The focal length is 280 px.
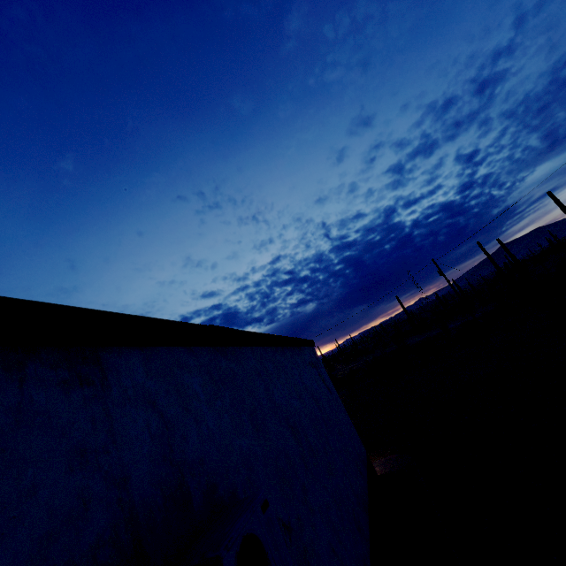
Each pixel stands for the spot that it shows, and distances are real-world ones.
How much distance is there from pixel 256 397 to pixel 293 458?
106 centimetres

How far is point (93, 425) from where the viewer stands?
1743 mm

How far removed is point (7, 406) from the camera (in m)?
1.41

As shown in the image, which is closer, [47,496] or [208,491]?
[47,496]

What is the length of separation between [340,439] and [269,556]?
20.1 ft

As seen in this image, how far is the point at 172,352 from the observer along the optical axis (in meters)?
2.83

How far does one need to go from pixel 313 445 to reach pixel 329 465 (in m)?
0.67

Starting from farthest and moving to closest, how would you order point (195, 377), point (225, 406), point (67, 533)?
point (225, 406) > point (195, 377) > point (67, 533)

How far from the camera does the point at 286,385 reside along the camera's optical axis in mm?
5570

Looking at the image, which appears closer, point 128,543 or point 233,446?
point 128,543

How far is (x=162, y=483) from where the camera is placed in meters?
1.98

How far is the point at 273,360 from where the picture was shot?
5.65 meters

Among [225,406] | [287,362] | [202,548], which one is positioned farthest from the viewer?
[287,362]

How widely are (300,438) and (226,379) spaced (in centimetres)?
216

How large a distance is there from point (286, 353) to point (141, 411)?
495 centimetres

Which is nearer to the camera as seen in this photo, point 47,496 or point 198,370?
point 47,496

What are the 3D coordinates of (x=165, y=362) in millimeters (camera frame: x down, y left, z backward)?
(743, 1101, -2658)

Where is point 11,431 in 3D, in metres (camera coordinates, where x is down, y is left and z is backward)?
(0.72, 1.32, -1.37)

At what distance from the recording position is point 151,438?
6.84 feet

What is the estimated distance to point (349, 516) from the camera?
509 centimetres

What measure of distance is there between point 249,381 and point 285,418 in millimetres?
1076

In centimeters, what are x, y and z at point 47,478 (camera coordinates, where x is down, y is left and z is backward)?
(97, 117, -141)

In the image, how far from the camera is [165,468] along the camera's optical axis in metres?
2.06
